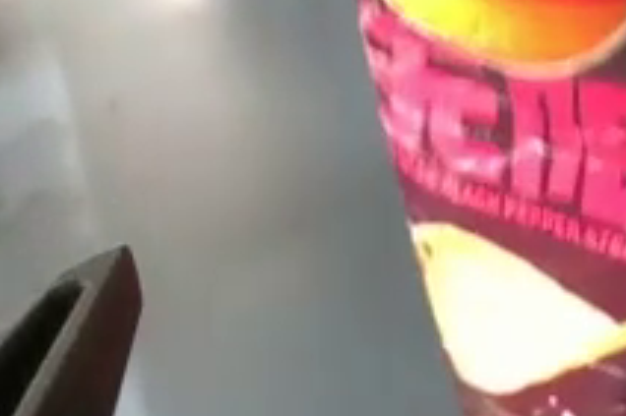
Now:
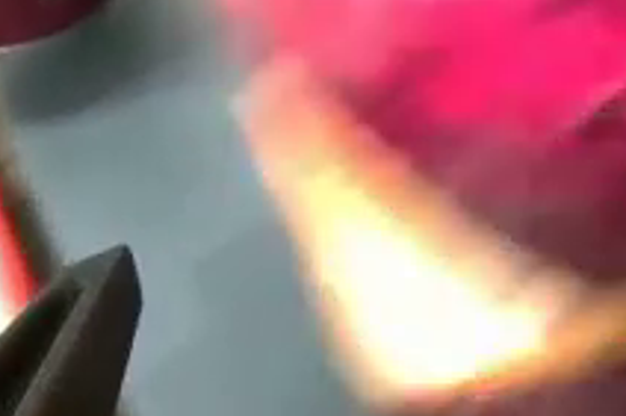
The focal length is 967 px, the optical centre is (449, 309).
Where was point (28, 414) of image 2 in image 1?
on the gripper
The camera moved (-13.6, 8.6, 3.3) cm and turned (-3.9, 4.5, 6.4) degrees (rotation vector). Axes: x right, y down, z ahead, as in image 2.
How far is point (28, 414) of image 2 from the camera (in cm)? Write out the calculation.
In image 1: it moves with the camera, so can't triangulate
Depth ≈ 9.2 cm
